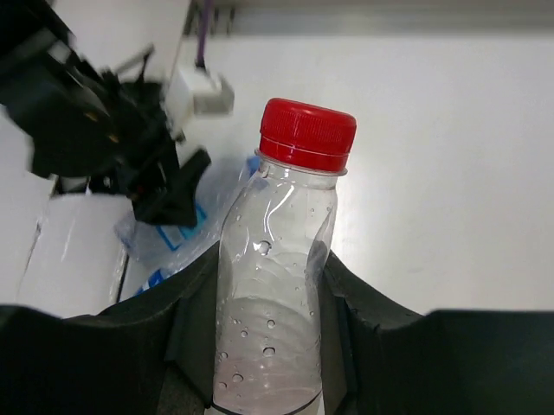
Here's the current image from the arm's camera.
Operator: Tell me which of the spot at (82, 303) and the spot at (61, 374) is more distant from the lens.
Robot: I think the spot at (82, 303).
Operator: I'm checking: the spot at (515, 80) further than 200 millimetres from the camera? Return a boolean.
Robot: True
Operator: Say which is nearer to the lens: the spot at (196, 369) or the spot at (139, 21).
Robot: Should be the spot at (196, 369).
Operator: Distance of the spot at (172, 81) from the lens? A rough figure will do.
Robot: It's about 320 millimetres away.
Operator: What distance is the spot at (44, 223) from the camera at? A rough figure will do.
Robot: It's 488 millimetres away.
